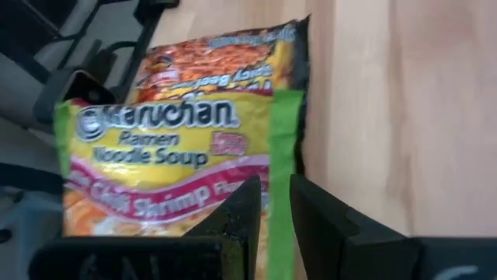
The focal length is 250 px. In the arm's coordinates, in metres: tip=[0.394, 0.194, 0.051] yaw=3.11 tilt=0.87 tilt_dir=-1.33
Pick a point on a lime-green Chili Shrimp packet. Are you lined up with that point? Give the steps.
Lime-green Chili Shrimp packet: at (172, 155)
Where the gripper would land, going straight down: (282, 195)
Offset right in the picture ~ -0.053 m
Offset up in the picture ~ 0.019 m
Picture right, in the arm's axes = (cos(yaw), sin(yaw)) = (cos(3.11), sin(3.11)) = (-1.000, 0.032)
Picture up, in the arm's axes = (-sin(yaw), cos(yaw)) = (-0.032, -1.000)
Move = offset right * picture right + offset up * picture up = -0.053 * (-1.000, 0.032) + 0.019 * (-0.032, -1.000) = (0.052, -0.021) m
Target = tip + move = (0.394, 0.194) + (0.052, -0.021) = (0.446, 0.173) m
Distance to move = sqrt(0.052**2 + (-0.021)**2) = 0.056 m
Lined up (within 0.02 m)? 0.056 >= 0.02, so no
